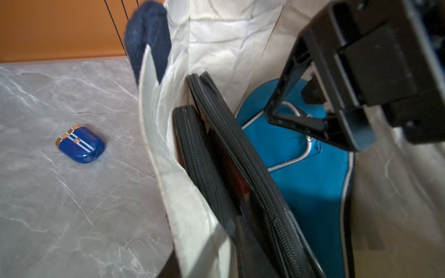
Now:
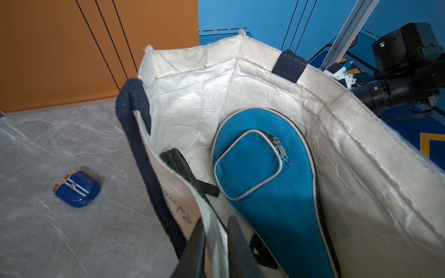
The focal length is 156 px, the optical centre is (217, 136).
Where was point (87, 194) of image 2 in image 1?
[91, 150]
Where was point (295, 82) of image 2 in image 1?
hidden
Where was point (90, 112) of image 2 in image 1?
[93, 69]
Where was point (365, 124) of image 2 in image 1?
moved
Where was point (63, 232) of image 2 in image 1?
[68, 185]
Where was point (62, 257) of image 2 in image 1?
[68, 209]
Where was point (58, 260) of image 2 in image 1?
[64, 211]
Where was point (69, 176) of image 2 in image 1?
[73, 131]
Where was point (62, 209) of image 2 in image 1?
[66, 164]
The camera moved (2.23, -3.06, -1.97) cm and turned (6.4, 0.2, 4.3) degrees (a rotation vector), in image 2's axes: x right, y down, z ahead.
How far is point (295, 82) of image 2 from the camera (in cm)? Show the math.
Same point in image 1: hidden, so can't triangulate
Depth by eye ≈ 22.2 cm
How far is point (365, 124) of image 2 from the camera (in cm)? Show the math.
Same point in image 1: it moved, so can't triangulate
Depth by eye ≈ 16.3 cm
